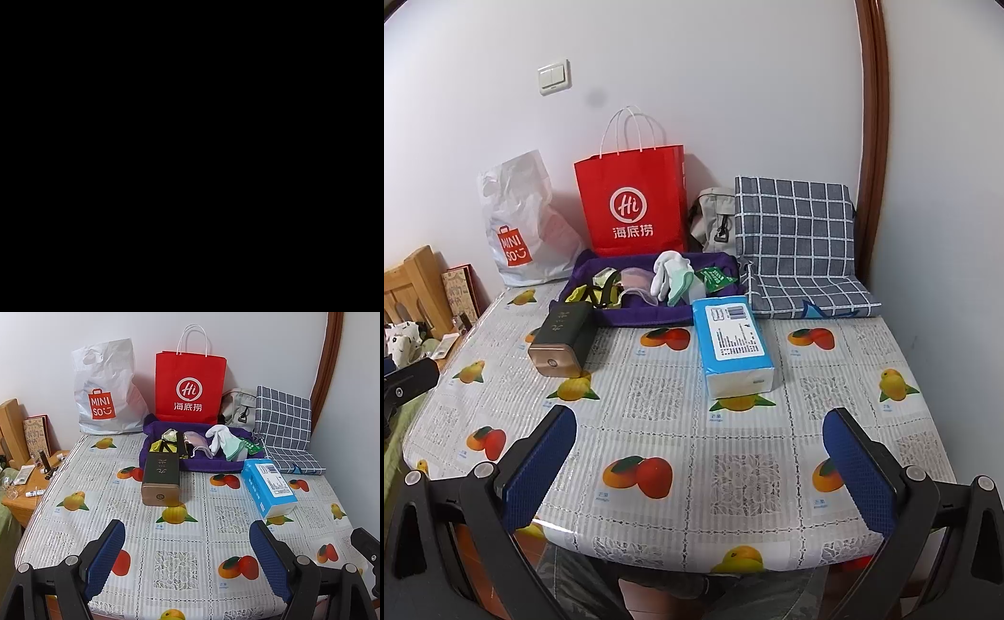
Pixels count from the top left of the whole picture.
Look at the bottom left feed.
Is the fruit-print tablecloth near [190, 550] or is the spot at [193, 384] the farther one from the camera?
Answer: The spot at [193, 384] is the more distant one.
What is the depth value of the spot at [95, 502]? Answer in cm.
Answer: The camera is 39.1 cm from the spot at [95, 502].
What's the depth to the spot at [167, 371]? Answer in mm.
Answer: 545 mm, roughly.
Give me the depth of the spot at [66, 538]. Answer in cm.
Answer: 30.2 cm.
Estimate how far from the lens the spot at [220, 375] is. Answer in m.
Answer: Roughly 0.559 m.
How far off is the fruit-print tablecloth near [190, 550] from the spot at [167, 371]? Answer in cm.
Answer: Close to 52.0 cm.
